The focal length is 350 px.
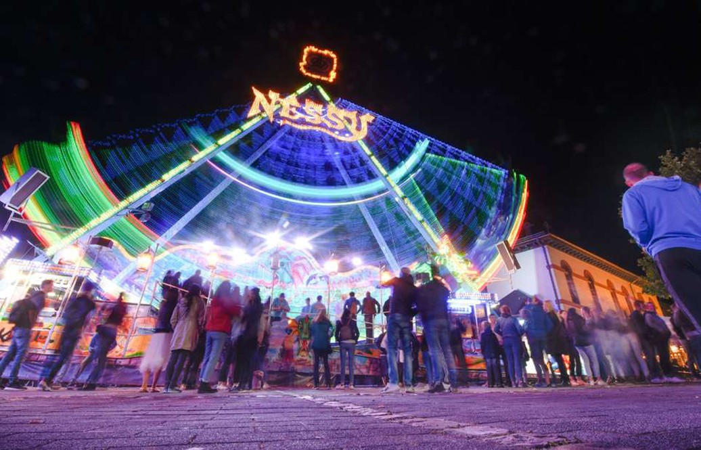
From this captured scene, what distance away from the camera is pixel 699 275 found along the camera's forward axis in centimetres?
247

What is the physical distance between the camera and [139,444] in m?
1.28

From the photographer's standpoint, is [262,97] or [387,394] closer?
[387,394]

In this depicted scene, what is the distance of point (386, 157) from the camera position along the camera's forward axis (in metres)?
18.2

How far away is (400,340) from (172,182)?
37.2 ft

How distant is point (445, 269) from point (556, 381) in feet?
23.7

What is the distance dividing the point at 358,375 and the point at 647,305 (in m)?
7.43

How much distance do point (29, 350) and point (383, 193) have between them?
15851 millimetres

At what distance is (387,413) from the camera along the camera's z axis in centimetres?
232

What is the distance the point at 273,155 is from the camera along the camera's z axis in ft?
61.6

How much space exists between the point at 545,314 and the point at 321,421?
805cm

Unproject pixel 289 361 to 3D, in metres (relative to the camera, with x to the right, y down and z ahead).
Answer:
(-1.52, 3.42, 8.66)

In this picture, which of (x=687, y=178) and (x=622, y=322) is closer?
(x=622, y=322)

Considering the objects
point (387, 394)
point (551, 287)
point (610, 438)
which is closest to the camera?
point (610, 438)

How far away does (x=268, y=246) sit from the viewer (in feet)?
46.7

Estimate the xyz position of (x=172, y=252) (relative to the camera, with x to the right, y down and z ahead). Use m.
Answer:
(-6.56, 1.03, 12.75)

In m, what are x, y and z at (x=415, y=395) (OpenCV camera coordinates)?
(0.84, 2.22, 4.49)

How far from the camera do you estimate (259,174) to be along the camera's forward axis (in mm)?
18016

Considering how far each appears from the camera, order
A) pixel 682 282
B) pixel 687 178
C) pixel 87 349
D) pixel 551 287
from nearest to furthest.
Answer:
pixel 682 282
pixel 87 349
pixel 687 178
pixel 551 287

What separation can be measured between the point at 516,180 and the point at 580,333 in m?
7.61

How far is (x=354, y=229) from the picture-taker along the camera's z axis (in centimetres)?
2381

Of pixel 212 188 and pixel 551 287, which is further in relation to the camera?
pixel 551 287

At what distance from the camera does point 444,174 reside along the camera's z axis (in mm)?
17297
